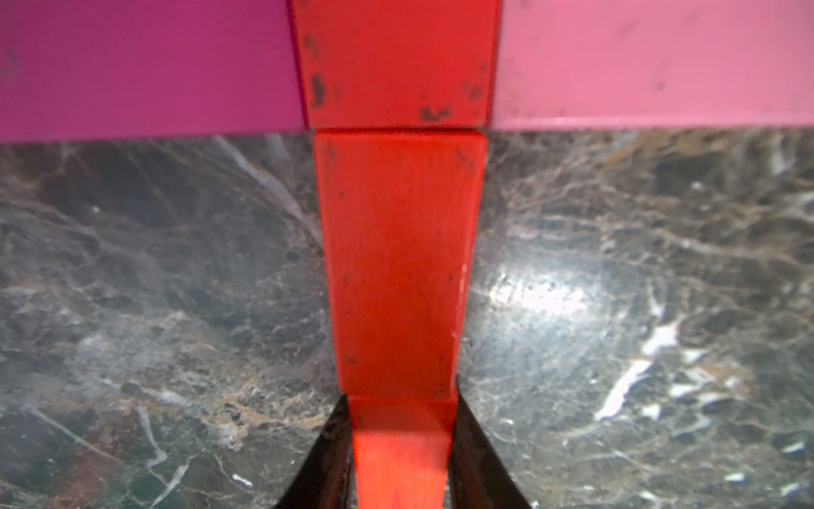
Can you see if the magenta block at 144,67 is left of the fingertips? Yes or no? Yes.
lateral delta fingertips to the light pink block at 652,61 Right 3.7 cm.
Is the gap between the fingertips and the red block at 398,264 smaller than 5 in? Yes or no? Yes.
